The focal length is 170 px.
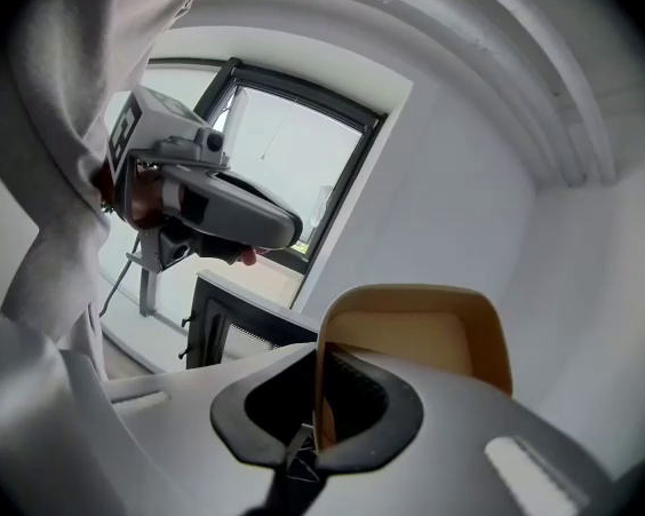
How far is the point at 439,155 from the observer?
0.522 meters

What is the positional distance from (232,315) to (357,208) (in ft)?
1.523

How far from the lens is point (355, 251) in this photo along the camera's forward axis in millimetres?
575

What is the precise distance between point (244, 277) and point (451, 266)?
1056 mm

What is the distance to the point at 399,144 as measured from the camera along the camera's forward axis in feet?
1.650

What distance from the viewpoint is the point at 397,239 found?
0.581m

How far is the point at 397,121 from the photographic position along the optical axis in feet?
1.582

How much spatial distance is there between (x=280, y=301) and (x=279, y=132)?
36.90 inches

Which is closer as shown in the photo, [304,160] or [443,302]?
[443,302]

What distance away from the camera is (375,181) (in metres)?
0.527

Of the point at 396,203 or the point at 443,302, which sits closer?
the point at 443,302

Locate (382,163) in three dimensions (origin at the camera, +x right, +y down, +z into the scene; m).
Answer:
(0.198, -0.313, 0.514)

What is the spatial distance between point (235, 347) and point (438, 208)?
0.747 meters

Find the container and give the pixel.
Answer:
[422,338]

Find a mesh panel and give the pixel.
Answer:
(235, 320)

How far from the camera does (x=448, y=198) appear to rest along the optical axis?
0.565 meters

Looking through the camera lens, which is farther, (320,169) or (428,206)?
(320,169)

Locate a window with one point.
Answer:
(278, 159)

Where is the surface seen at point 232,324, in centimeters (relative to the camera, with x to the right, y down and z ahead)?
(-14.4, 10.7, 24.9)

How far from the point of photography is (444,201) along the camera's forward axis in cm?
56.6
